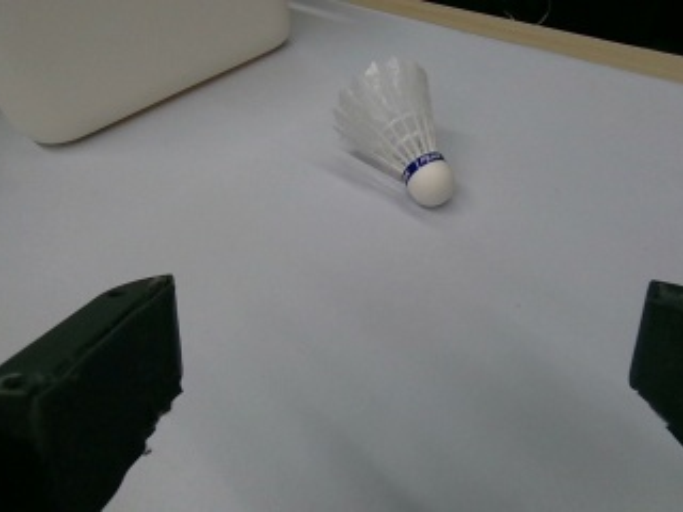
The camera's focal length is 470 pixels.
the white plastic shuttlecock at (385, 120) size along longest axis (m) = 0.067
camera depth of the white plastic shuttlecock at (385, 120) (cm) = 25.3
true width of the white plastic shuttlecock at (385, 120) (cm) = 4.5
